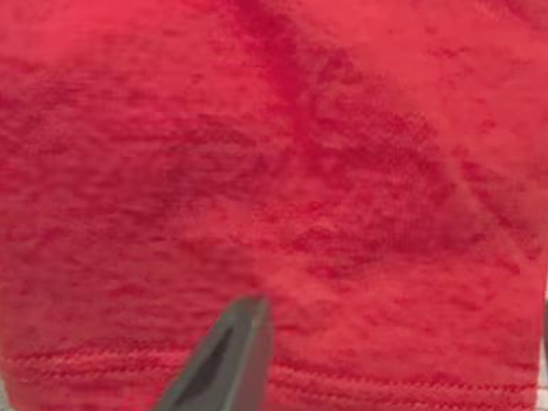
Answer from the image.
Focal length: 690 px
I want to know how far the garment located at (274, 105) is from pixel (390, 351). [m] 0.062
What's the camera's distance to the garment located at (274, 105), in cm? 15.6
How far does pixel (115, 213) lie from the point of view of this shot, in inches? 6.2
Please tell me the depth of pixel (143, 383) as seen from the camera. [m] 0.166
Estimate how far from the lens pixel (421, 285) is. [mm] 155
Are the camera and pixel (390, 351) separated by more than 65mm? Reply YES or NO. YES
